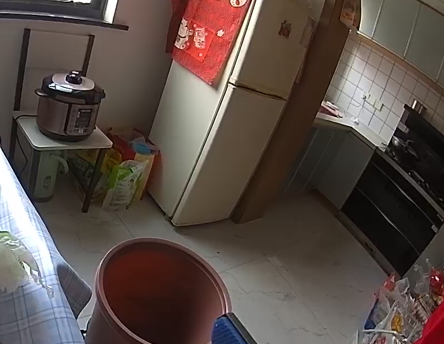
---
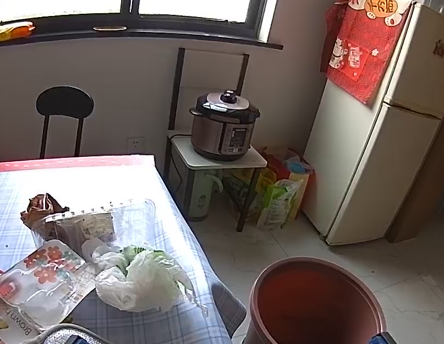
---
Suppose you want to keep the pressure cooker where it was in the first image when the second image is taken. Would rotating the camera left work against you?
yes

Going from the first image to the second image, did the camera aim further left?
yes

